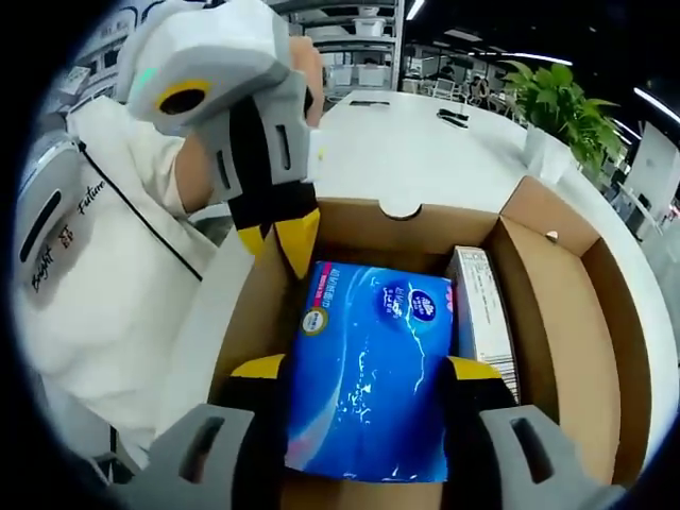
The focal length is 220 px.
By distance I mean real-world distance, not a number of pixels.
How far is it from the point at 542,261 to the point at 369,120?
0.644 meters

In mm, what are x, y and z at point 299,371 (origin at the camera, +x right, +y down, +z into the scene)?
(-30, 57, 101)

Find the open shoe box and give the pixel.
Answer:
(554, 255)

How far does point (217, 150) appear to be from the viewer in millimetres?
110

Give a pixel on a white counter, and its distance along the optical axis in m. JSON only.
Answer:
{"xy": [425, 149], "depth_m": 0.445}

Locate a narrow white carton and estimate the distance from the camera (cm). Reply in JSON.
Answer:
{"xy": [483, 319], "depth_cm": 11.6}

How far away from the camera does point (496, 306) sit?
12.1cm

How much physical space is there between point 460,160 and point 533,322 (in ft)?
1.417

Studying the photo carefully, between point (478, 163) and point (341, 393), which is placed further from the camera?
point (478, 163)

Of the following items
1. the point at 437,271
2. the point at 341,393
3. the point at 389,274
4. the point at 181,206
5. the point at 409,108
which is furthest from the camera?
the point at 409,108

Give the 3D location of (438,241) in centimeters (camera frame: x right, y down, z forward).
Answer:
(6.1, -1.3, 16.3)

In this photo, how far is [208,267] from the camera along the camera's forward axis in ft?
0.724

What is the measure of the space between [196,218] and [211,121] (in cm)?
40.9

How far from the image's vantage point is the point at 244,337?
3.98 inches

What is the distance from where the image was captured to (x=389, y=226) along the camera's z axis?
15.7 centimetres

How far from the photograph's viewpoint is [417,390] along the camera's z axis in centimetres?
9.6

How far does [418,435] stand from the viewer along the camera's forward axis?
8.1cm

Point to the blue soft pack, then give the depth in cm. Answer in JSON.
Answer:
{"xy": [372, 372], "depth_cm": 10.1}

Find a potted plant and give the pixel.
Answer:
[554,106]

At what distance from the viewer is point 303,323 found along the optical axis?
0.393 ft

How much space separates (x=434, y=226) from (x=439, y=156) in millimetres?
354

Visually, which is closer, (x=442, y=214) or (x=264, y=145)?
(x=264, y=145)
